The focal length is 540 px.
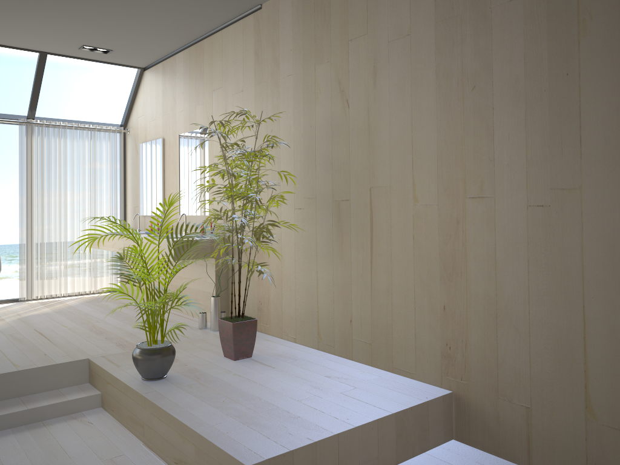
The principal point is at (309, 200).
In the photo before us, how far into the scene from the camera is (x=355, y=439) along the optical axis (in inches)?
99.3

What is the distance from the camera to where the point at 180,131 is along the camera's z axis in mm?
5711

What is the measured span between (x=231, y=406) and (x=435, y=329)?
122 centimetres

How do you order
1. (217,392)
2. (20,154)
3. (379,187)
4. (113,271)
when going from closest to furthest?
1. (217,392)
2. (379,187)
3. (20,154)
4. (113,271)

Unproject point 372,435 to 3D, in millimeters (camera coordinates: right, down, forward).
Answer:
(304, 1137, 2596)

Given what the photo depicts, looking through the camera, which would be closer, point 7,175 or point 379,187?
point 379,187

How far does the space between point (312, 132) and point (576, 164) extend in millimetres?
1953

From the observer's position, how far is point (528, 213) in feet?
8.71

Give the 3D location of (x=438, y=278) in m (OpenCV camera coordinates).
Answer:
(0.74, 0.45, 3.08)

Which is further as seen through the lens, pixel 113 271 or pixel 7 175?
pixel 7 175

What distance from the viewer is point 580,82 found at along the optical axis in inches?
96.8

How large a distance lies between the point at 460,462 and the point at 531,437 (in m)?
0.38

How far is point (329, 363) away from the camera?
3.57m

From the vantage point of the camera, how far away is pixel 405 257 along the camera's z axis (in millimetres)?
3274

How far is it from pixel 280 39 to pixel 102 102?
13387mm

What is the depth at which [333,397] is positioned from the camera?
115 inches

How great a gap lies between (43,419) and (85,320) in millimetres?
1826

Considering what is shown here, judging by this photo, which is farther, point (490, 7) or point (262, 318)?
point (262, 318)

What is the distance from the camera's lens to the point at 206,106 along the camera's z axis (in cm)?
525

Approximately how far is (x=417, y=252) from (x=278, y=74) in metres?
1.95

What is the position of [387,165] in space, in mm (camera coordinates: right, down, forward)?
(489, -220, 3394)

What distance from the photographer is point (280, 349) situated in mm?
3938

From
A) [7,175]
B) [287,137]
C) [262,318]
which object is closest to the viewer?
[287,137]
